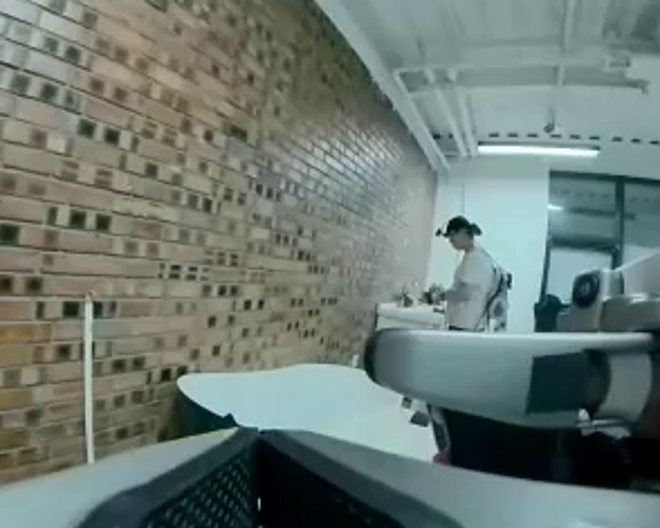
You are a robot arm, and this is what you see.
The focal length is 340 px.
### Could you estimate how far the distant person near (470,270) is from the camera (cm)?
273.5 centimeters

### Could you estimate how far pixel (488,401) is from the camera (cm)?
10.5 centimeters

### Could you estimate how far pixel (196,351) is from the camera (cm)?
113.2 centimeters

